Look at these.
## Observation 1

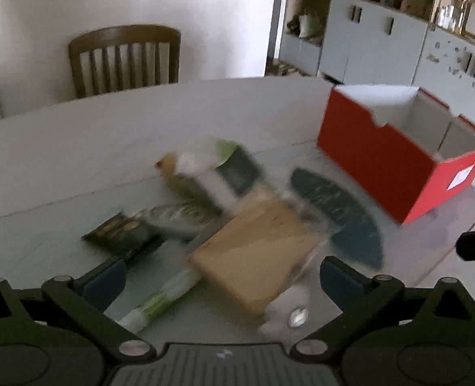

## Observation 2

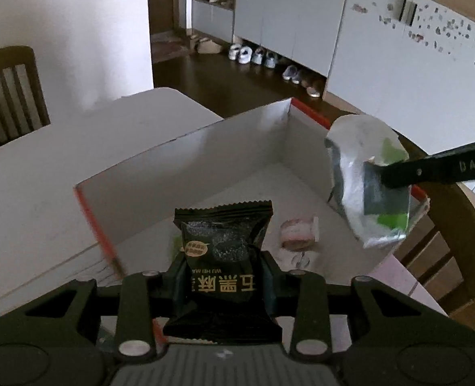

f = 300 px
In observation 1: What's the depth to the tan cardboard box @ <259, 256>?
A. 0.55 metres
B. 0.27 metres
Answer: B.
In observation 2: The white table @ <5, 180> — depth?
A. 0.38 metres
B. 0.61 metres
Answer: A.
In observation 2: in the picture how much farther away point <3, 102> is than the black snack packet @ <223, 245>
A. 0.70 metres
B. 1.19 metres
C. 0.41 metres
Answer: A.
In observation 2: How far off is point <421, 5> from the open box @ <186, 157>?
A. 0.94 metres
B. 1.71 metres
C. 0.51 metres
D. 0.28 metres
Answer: B.
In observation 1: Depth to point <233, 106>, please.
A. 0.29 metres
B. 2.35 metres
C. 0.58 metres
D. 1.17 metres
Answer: C.
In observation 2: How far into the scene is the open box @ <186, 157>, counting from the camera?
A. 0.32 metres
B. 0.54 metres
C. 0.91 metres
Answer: A.
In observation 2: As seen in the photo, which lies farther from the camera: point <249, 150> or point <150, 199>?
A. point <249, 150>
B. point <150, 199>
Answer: A.
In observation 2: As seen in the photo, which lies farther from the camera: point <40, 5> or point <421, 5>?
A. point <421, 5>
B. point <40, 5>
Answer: A.
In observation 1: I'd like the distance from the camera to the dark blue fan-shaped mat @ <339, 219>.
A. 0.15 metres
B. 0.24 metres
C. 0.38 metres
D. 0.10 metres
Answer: C.
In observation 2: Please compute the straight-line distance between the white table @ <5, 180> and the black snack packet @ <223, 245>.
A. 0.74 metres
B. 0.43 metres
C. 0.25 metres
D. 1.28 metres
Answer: B.
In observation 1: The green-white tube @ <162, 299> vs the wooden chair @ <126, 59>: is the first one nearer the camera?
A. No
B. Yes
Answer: B.
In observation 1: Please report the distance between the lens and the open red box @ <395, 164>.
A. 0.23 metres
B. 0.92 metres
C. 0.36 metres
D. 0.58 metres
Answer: C.
